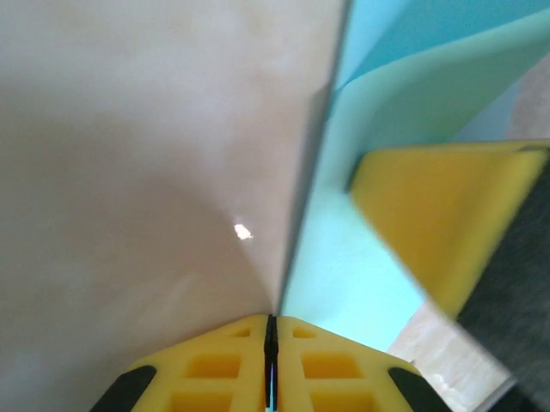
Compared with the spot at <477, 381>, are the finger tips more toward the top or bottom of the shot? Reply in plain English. The finger tips are nearer the top of the shot than the spot at <477, 381>.
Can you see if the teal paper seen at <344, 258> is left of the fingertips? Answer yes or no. No
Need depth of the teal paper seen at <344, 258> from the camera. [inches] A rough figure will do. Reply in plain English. It's 4 in away.
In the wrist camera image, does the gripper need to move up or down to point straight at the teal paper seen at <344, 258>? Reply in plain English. Move the hand up.
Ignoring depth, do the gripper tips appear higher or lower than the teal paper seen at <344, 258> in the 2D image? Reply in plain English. In the 2D image, the gripper tips appear lower than the teal paper seen at <344, 258>.
